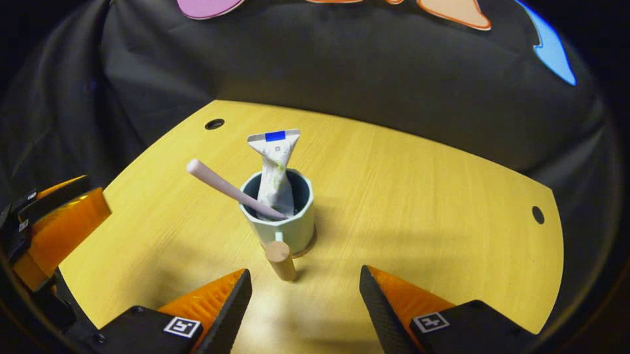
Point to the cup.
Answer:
[278, 213]

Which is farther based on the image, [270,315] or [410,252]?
[410,252]

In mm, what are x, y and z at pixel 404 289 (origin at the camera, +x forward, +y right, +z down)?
(109, 59, 81)

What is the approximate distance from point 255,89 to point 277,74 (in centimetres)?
9.4

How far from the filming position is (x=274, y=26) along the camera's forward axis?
368 millimetres

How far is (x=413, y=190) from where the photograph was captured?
0.408m

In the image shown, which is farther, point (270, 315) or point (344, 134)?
point (344, 134)

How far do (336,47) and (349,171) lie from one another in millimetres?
318

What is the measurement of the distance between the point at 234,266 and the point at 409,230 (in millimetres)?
306

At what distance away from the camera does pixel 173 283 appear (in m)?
0.259

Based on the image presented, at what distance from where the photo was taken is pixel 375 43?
34.4 centimetres

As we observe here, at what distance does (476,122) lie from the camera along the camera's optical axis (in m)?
0.384

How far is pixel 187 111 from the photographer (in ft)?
1.876

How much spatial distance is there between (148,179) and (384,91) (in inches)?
25.56

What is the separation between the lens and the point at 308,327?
225mm

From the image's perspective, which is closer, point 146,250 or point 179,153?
point 146,250

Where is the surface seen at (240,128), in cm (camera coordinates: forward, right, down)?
(53.3, -19.9, -15.1)

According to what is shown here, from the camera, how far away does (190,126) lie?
1.901 ft
